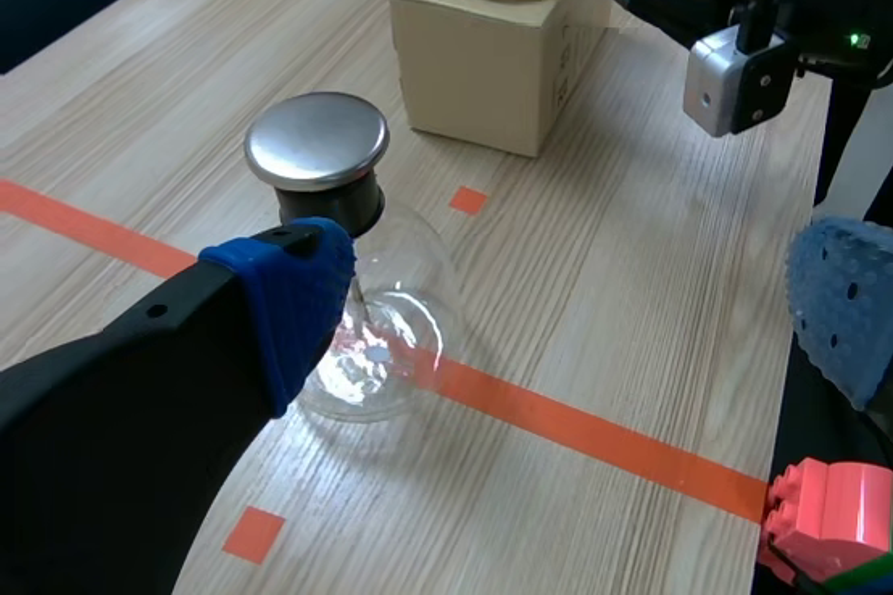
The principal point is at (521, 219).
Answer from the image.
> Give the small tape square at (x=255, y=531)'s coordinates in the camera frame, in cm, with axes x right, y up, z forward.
(-11.7, -13.8, 27.8)
